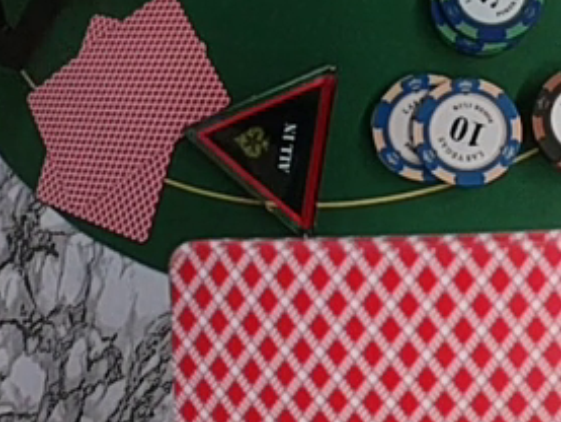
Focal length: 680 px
Q1. How far into the scene is the red-backed playing card at (448, 398), counting from the camera?
(A) 1.9cm
(B) 3.6cm
(C) 7.0cm
(D) 13.6cm
A1. C

Q2. Find how much deeper the spot at (537, 116) is than the spot at (197, 260) in this image.
(A) 73.7cm
(B) 33.5cm
(C) 6.9cm
(D) 15.2cm
A2. D

Q3. What's the camera depth reading for the spot at (489, 345)?
(A) 6.9cm
(B) 3.8cm
A3. A

Q4. Camera-to-spot at (337, 94) range?
(A) 41.0cm
(B) 17.4cm
(C) 26.7cm
A4. C

Q5. What distance is there between the red-backed playing card at (448, 398) and the spot at (489, 345)?
A5. 0.7cm

Q6. What distance is the spot at (177, 138) from the camera at?
(A) 45.2cm
(B) 28.7cm
A6. B

